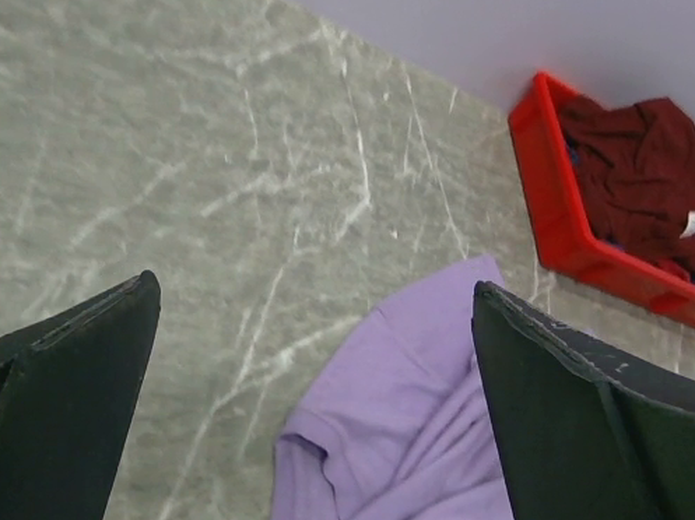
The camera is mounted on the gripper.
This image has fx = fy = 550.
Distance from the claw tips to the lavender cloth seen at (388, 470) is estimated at 12.3 inches.
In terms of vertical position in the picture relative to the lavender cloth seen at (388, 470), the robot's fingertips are further up.
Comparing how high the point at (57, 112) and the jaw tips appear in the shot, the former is higher.
